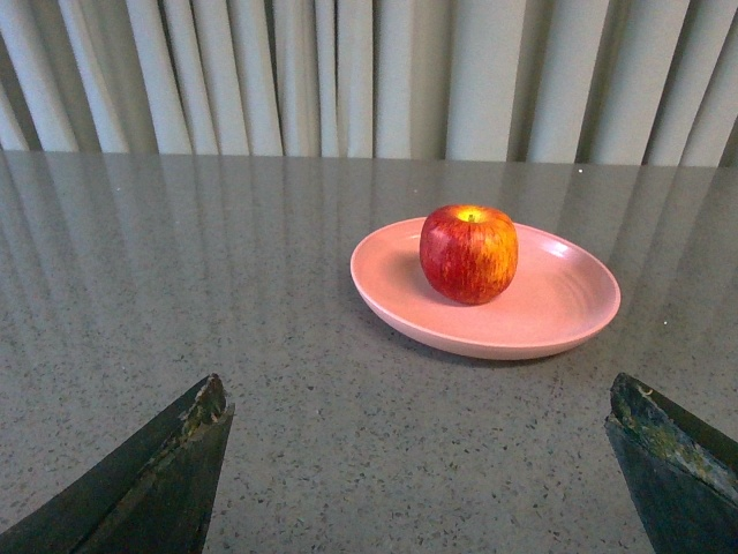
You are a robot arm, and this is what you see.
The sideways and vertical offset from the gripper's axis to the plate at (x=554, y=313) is 5 in right and 5 in down.
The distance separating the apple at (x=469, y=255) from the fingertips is 9 in.
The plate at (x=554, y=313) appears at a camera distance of 13 in.
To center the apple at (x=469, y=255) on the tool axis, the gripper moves 2 in right and 3 in down.
